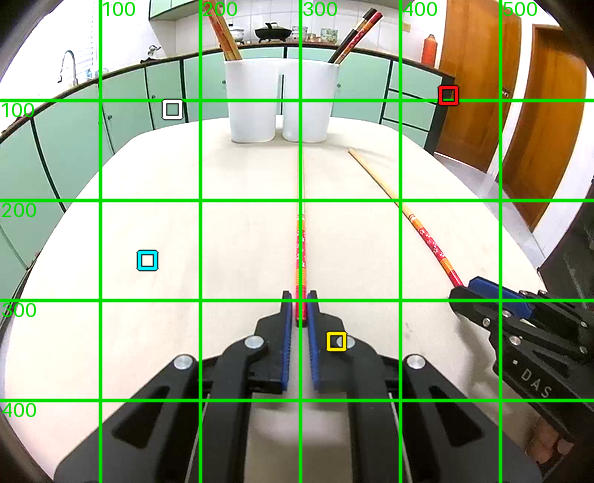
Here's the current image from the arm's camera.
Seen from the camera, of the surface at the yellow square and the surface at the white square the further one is the surface at the white square.
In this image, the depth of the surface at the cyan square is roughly 0.142 metres.
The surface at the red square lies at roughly 1.086 metres from the camera.
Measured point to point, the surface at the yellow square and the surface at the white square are 2.137 metres apart.
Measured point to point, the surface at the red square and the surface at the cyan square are 1.827 metres apart.
